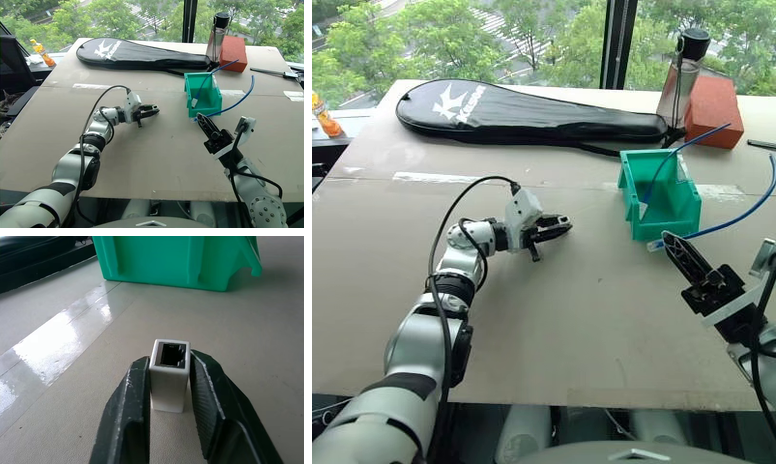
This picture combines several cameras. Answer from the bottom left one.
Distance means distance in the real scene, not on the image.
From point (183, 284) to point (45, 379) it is 16.4cm.
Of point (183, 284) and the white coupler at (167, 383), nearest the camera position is the white coupler at (167, 383).
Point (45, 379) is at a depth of 12.7cm.
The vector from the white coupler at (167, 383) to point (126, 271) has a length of 17.9cm.
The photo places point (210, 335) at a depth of 14.9cm.
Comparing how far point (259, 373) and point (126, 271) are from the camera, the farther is point (126, 271).
